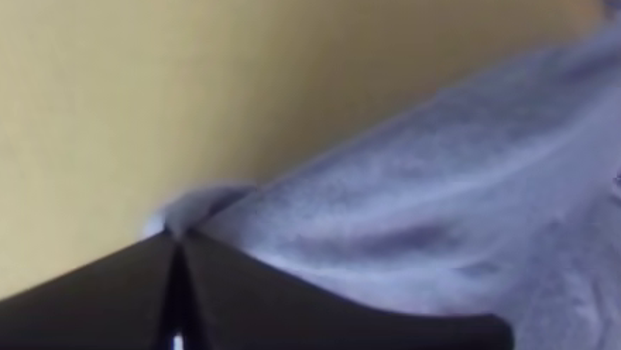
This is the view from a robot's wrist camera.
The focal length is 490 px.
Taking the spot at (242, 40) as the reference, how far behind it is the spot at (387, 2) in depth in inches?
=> Something like 2.5 inches.
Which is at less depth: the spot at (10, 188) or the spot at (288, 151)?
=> Going with the spot at (10, 188).
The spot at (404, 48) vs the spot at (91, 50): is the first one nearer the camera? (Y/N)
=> N
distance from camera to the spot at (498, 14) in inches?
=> Close to 18.4 inches.
